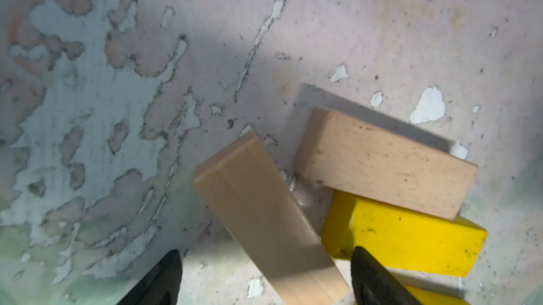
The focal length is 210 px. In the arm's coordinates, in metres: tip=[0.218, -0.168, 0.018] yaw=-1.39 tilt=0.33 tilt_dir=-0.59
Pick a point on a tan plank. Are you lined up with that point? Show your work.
Tan plank: pixel (354, 157)
Going straight down, the gripper lands at: (266, 250)
Error right in the image ≈ 0.038 m
Error up in the image ≈ 0.041 m
Image right, in the arm's axes = (cos(yaw), sin(yaw)) = (cos(-1.39), sin(-1.39)) = (0.180, -0.984)
Image up, in the arm's axes = (-sin(yaw), cos(yaw)) = (0.984, 0.180)
Move = error right × image right + error up × image up = 0.038 × (0.180, -0.984) + 0.041 × (0.984, 0.180) = (0.047, -0.030) m
New position = tip + move = (0.218, -0.168) + (0.047, -0.030) = (0.265, -0.198) m
Length of the move = √(0.047² + (-0.030)²) = 0.056 m
Lined up (within 0.02 m)? 0.056 ≥ 0.02, so no
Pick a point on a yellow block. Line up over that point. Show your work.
Yellow block: pixel (414, 241)
Going straight down, the gripper lands at: (266, 250)
Error right in the image ≈ 0.075 m
Error up in the image ≈ -0.002 m
Image right, in the arm's axes = (cos(yaw), sin(yaw)) = (cos(-1.39), sin(-1.39)) = (0.180, -0.984)
Image up, in the arm's axes = (-sin(yaw), cos(yaw)) = (0.984, 0.180)
Move = error right × image right + error up × image up = 0.075 × (0.180, -0.984) + (-0.002) × (0.984, 0.180) = (0.012, -0.074) m
New position = tip + move = (0.218, -0.168) + (0.012, -0.074) = (0.230, -0.242) m
Length of the move = √(0.012² + (-0.074)²) = 0.075 m
Lined up before moving (within 0.02 m)? 0.075 ≥ 0.02, so no
